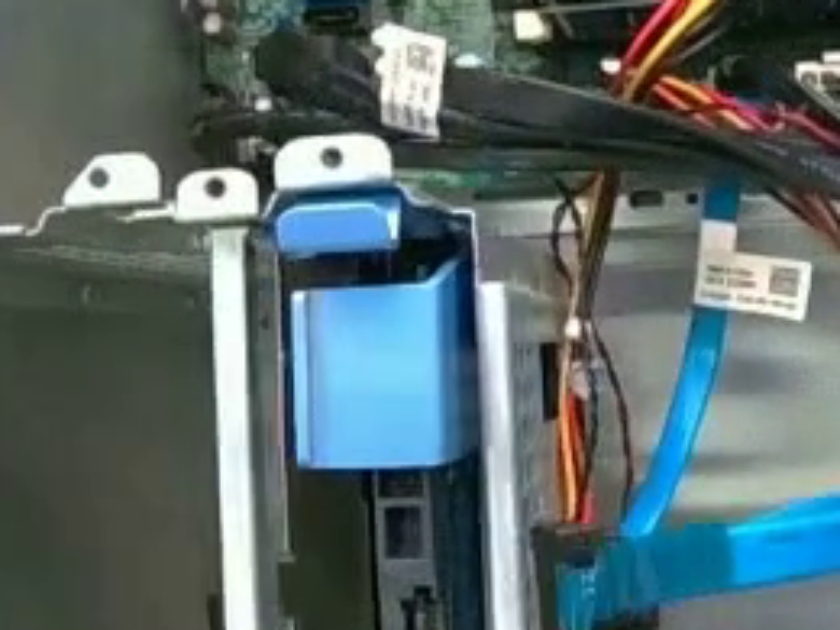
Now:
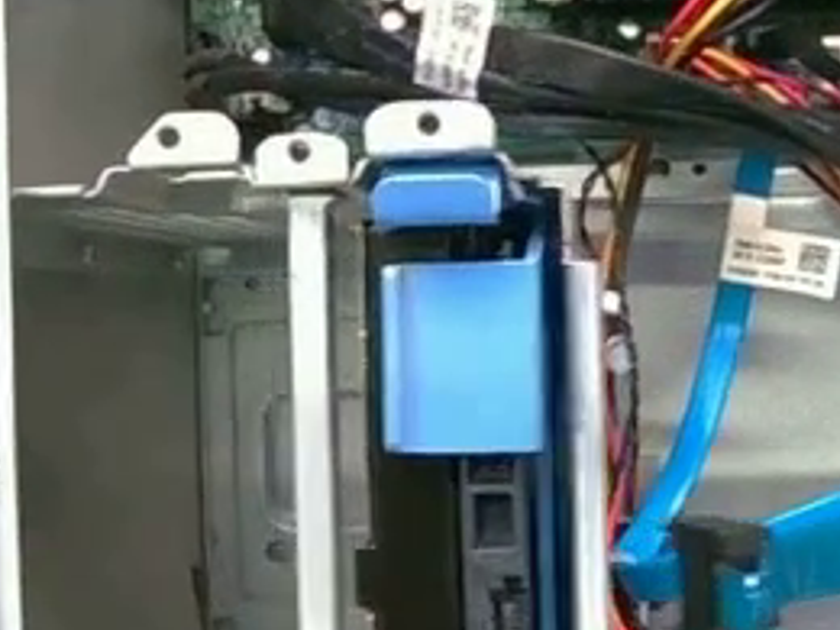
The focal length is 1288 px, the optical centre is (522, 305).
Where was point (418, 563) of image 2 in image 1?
[334, 574]
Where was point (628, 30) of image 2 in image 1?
[609, 65]
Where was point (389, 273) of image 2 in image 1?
[297, 298]
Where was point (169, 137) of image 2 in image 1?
[100, 178]
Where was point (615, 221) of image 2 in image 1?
[583, 251]
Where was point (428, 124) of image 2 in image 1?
[330, 158]
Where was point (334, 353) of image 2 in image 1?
[256, 376]
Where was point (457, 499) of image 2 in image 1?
[370, 512]
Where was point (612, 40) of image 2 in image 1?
[589, 75]
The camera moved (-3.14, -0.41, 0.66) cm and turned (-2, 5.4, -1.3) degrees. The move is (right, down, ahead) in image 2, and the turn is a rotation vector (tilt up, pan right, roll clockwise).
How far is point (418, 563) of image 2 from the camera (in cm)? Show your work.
Match in image 1: (334, 574)
Lens distortion: small
Corrected for the turn = (334, 574) rotated by (2, -5.4, 1.3) degrees = (204, 526)
Shift in x = 204 - 418 = -214 px
Pixels from centre = 204 - 522 = -318 px
Depth = (focal length × move right - pixels from centre × move ahead) / shift = (1288 × (-3.14) - (-318) × 0.66) / (-214) = (-4044.32 - (-209.88)) / (-214) = -3834.44 / (-214) = 17.9 cm
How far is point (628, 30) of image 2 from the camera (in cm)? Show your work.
Match in image 1: (609, 65)
Lens distortion: small
Corrected for the turn = (609, 65) rotated by (2, -5.4, 1.3) degrees = (494, 19)
Shift in x = 494 - 628 = -134 px
Pixels from centre = 494 - 522 = -28 px
Depth = (focal length × move right - pixels from centre × move ahead) / shift = (1288 × (-3.14) - (-28) × 0.66) / (-134) = (-4044.32 - (-18.48)) / (-134) = -4025.84 / (-134) = 30.0 cm
